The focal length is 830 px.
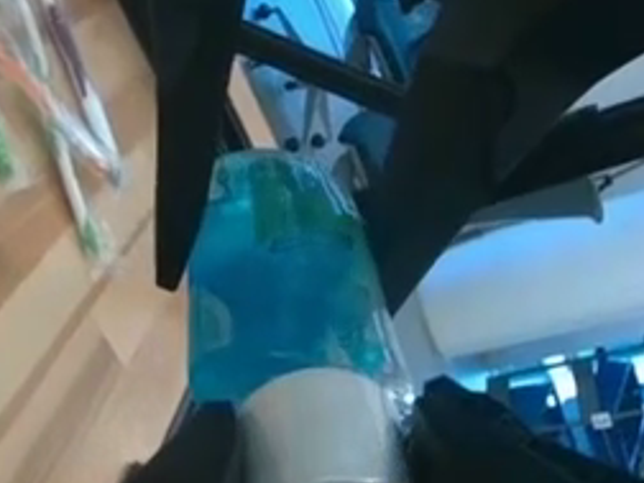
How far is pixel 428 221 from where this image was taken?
0.147 meters

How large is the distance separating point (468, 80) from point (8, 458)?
317 mm

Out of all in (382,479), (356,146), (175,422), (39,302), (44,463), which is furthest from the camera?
(356,146)

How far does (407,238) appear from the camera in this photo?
14.8 cm

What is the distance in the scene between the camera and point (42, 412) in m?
0.408

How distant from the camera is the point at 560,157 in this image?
629mm

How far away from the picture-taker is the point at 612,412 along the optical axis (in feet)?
16.706

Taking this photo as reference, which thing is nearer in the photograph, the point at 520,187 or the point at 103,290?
the point at 103,290

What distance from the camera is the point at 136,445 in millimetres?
479

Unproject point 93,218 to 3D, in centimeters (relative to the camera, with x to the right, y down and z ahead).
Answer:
(-14.1, -1.4, 50.0)

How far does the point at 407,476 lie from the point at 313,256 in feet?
0.143

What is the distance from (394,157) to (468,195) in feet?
0.055

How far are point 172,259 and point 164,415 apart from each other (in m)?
0.397

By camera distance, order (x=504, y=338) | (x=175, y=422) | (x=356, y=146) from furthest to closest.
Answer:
(x=504, y=338) > (x=356, y=146) > (x=175, y=422)

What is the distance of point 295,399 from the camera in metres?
0.104

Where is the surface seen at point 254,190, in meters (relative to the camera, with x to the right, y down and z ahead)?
(-0.012, -0.009, 0.145)

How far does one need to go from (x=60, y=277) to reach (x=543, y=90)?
36.9 cm

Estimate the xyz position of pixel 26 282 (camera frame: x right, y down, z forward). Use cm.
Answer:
(-15.7, 2.2, 42.7)

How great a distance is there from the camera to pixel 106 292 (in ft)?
1.616

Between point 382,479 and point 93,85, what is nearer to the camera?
point 382,479

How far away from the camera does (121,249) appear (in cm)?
52.2
